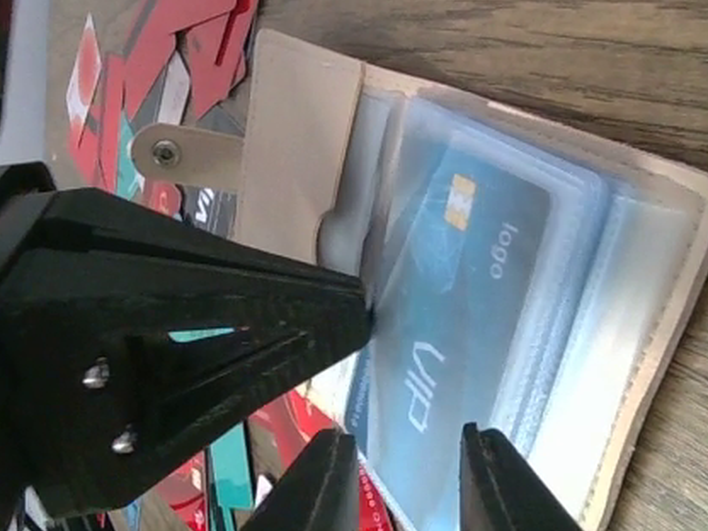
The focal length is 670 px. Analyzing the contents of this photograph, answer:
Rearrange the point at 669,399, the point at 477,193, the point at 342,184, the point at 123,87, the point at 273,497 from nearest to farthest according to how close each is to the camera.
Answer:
the point at 273,497, the point at 669,399, the point at 477,193, the point at 342,184, the point at 123,87

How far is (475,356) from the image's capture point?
13.7 cm

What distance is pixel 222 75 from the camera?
0.272 m

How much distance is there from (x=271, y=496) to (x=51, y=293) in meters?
0.085

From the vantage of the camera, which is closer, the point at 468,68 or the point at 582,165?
the point at 582,165

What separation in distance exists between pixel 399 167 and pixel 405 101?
17 mm

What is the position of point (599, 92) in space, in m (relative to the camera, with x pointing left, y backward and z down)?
(-0.048, -0.124, -0.033)

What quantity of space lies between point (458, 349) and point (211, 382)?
0.222ft

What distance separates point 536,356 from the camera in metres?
0.125

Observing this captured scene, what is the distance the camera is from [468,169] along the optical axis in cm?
13.9

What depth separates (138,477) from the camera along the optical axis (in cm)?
16.7

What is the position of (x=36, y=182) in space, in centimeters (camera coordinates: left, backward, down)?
(9.0, -19.3, -2.4)

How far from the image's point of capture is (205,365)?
18.0 cm

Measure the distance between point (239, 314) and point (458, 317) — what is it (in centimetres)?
5.0

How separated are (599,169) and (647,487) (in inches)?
2.33

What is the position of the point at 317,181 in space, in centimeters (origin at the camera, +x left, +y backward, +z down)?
(1.0, -18.9, -2.4)

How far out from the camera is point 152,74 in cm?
34.6

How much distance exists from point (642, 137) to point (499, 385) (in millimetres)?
55

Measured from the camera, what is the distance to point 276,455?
245mm

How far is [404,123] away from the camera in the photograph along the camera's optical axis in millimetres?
161

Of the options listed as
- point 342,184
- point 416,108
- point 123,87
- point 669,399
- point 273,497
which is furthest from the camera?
point 123,87

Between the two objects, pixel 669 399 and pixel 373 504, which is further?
pixel 373 504
